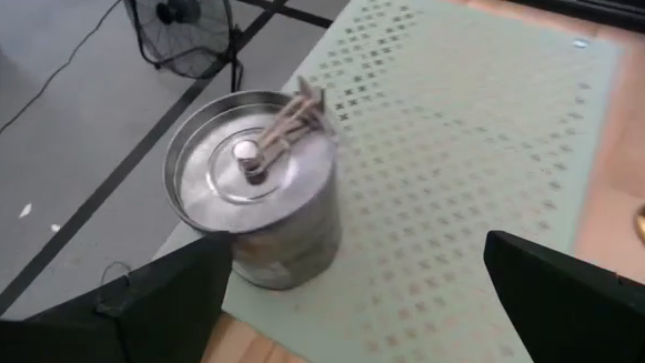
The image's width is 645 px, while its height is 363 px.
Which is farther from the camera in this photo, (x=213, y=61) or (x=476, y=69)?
(x=213, y=61)

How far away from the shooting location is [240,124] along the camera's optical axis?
173mm

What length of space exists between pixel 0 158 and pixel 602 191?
2043 millimetres

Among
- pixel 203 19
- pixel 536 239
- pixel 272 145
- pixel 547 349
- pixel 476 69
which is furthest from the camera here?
pixel 203 19

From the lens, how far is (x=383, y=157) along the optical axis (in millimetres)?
256

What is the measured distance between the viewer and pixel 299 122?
0.166 m

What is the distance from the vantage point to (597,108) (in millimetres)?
258

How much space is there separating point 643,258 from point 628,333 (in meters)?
0.397

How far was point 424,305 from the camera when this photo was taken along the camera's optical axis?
0.204 m

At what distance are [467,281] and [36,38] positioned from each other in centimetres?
245.8

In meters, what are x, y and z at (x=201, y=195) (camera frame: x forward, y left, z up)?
(0.159, 0.053, -0.006)

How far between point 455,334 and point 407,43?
0.768 feet

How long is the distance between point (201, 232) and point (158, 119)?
160.8cm

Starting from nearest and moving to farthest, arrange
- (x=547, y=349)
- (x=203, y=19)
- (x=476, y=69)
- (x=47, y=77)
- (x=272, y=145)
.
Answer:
(x=547, y=349) → (x=272, y=145) → (x=476, y=69) → (x=203, y=19) → (x=47, y=77)

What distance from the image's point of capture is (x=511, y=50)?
294mm

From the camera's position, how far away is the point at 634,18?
1.614ft

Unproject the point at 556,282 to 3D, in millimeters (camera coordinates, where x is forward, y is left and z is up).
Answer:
(76, -51, -22)

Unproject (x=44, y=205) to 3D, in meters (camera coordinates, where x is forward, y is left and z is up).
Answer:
(1.417, 1.091, -0.096)

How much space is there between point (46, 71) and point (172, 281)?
7.313 feet

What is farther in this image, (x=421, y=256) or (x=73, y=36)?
(x=73, y=36)

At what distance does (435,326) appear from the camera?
0.198m

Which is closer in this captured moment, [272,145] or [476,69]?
[272,145]

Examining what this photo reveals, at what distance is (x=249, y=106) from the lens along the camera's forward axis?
17.6cm
